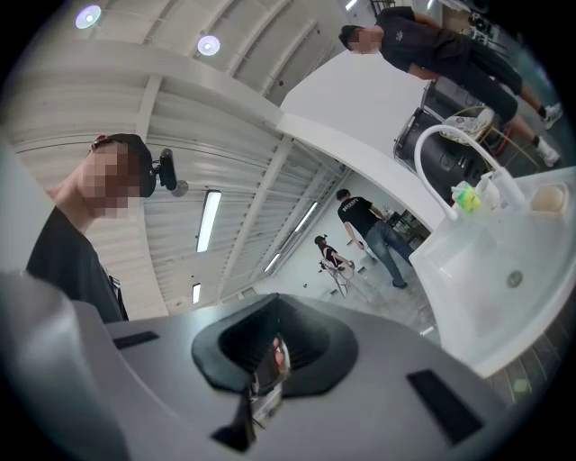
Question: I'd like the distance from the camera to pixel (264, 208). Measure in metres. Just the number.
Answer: 3.07

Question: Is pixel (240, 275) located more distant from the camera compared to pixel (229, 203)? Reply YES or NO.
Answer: YES.

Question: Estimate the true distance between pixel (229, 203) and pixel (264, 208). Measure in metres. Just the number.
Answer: 0.94

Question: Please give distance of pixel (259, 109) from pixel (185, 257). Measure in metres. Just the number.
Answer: 2.79

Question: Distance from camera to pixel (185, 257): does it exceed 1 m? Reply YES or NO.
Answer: YES.

